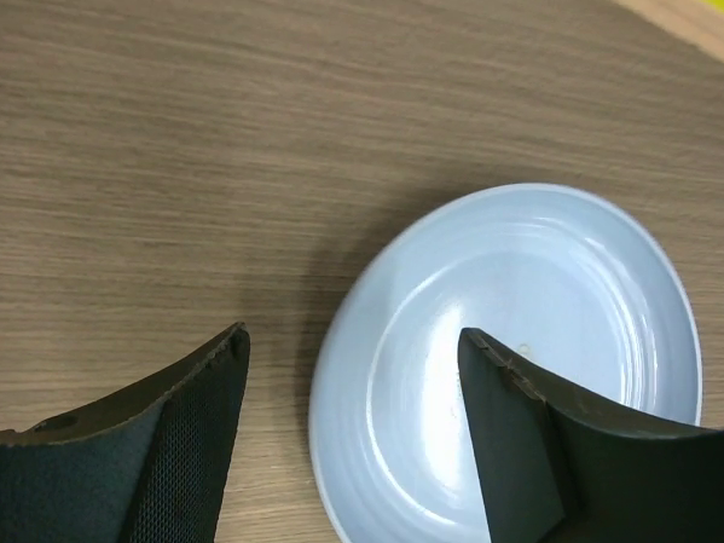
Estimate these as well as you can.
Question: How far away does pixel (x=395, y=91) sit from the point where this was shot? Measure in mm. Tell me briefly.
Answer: Measured from the camera, pixel (x=395, y=91) is 222 millimeters away.

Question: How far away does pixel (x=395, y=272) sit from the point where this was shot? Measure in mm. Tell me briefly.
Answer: Measured from the camera, pixel (x=395, y=272) is 200 millimeters away.

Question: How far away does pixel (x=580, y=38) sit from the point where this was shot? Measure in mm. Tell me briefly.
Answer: Measured from the camera, pixel (x=580, y=38) is 252 millimeters away.

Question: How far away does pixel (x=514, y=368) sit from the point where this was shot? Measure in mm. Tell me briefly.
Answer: Measured from the camera, pixel (x=514, y=368) is 106 millimeters away.

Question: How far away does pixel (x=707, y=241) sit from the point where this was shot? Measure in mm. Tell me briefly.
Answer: Measured from the camera, pixel (x=707, y=241) is 275 millimeters away.

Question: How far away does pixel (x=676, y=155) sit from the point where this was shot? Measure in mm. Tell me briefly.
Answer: Measured from the camera, pixel (x=676, y=155) is 269 millimeters away.

